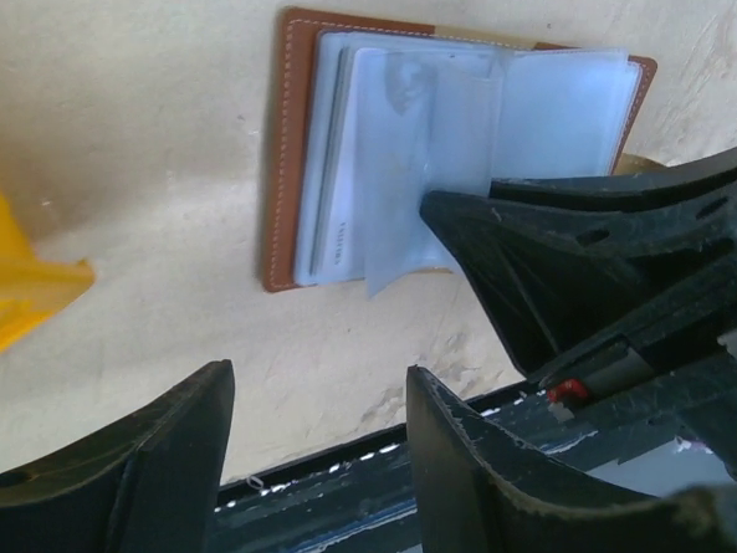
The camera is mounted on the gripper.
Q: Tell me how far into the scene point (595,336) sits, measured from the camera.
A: Roughly 0.165 m
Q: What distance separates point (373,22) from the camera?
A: Roughly 0.184 m
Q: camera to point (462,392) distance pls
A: Roughly 0.320 m
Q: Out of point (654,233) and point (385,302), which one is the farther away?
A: Point (385,302)
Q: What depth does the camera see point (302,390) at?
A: Roughly 0.261 m
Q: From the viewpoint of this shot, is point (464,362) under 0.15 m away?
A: No
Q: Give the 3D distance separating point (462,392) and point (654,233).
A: Roughly 0.196 m
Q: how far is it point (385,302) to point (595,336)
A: Roughly 0.109 m
